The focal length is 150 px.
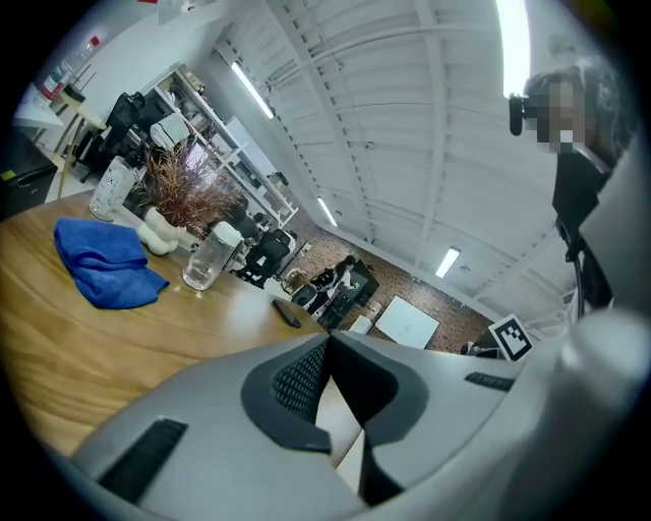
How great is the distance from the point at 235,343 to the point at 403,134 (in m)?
2.40

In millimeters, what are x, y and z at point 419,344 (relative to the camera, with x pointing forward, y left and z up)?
(2739, -1978, -1827)

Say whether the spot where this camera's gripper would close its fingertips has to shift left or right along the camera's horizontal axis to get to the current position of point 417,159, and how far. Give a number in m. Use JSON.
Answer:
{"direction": "right", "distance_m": 1.202}

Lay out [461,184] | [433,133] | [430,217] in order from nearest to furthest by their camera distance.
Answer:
[433,133] < [461,184] < [430,217]

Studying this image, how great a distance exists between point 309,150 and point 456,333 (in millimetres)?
5135

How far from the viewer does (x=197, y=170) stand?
233 millimetres

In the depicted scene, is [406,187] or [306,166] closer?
[406,187]

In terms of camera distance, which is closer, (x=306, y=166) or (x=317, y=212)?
(x=306, y=166)

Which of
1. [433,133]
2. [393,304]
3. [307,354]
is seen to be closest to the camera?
[307,354]

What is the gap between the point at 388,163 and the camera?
2044 millimetres

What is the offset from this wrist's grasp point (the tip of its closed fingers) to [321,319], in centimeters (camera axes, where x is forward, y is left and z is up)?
(338.7, 12.0, -137.3)

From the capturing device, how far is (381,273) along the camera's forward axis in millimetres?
3852

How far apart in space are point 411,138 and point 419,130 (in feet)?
0.53

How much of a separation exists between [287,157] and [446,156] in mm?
3314

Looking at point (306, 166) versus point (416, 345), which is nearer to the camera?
point (416, 345)

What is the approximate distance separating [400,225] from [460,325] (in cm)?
268.6

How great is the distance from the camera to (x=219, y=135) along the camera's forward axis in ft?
6.91

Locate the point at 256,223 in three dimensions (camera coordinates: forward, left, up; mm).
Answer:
(2596, 1258, 642)

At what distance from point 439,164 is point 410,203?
1.06 meters

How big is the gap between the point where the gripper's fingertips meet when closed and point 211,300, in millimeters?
339

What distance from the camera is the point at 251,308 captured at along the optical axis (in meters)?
0.43

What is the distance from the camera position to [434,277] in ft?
10.90

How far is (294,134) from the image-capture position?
2.66 m

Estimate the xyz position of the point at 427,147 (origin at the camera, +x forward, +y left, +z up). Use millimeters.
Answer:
(1420, -1225, 1359)

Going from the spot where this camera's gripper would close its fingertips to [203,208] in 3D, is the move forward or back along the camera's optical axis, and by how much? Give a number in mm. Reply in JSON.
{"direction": "forward", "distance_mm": 169}

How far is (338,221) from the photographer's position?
15.680 ft

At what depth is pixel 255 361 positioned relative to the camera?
2.53 inches
